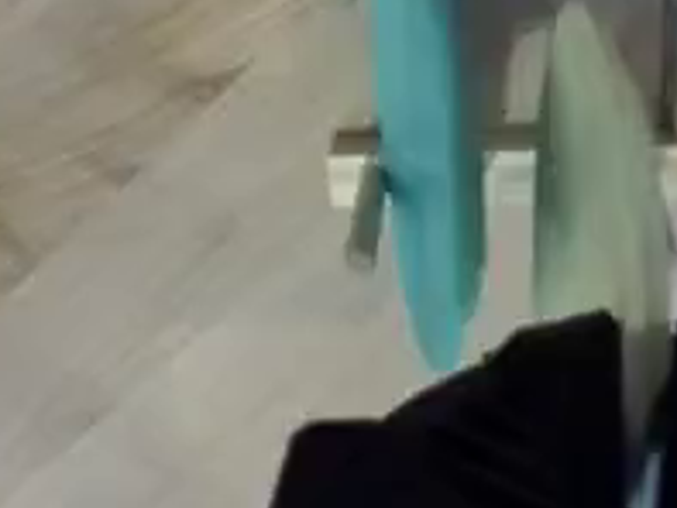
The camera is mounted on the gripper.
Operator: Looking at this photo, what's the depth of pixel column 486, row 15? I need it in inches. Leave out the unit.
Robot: 13.7
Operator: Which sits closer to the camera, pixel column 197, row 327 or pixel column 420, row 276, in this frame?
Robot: pixel column 420, row 276
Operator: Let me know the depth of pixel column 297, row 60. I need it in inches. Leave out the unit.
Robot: 14.1
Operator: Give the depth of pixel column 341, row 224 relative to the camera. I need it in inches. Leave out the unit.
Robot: 15.0
